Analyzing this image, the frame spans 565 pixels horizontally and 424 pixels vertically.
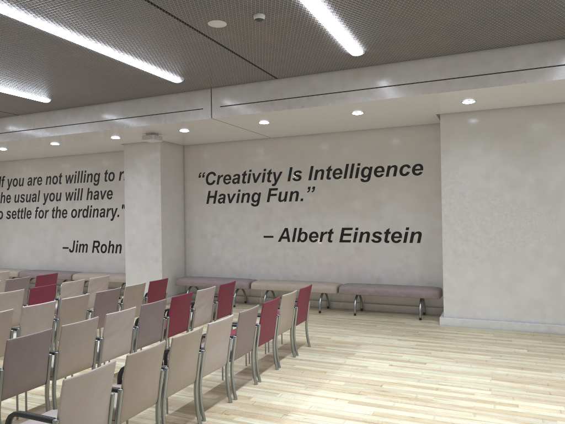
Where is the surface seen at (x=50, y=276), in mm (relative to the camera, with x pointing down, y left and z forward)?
(1147, 4135, 8720)

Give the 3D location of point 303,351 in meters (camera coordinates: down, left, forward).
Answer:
(1.90, -0.29, 6.70)

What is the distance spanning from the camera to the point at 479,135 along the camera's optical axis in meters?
7.90

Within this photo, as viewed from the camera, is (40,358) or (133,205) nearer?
(40,358)

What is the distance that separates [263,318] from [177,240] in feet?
19.3

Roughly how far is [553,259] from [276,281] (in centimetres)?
489

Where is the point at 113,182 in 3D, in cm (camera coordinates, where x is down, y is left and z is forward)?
(-74, 416, 1209)

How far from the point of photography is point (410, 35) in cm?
588

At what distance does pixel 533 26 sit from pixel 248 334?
4769 millimetres

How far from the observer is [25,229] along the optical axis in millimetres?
13351

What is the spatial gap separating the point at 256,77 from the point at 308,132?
2.37 meters

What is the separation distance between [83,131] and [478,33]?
7076 millimetres

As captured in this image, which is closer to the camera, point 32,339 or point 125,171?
point 32,339

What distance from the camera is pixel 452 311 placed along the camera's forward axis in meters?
8.07

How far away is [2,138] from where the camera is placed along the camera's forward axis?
10227 millimetres

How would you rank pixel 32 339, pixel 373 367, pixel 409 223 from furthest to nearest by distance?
1. pixel 409 223
2. pixel 373 367
3. pixel 32 339

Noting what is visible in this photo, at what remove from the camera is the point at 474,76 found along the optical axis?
6.56 metres

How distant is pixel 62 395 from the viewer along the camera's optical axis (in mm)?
2979

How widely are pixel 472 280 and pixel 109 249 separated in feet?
27.9

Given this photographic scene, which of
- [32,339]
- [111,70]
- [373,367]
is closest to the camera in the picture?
[32,339]

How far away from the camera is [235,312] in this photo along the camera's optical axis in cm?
945

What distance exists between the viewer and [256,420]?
4.46 m

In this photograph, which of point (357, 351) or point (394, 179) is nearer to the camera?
point (357, 351)
